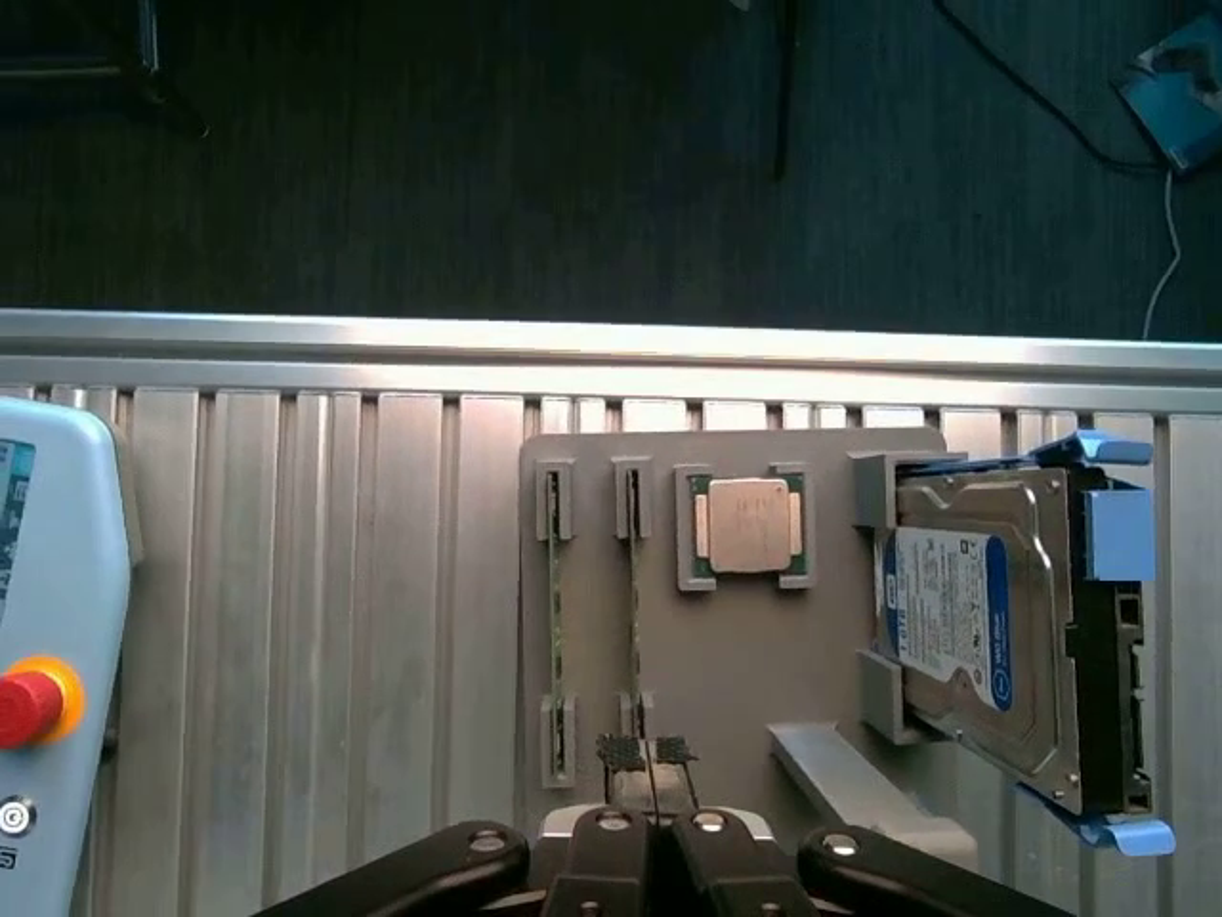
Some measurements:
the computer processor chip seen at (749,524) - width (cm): 4
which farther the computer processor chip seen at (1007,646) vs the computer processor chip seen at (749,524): computer processor chip seen at (749,524)
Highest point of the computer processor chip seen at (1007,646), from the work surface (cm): 16
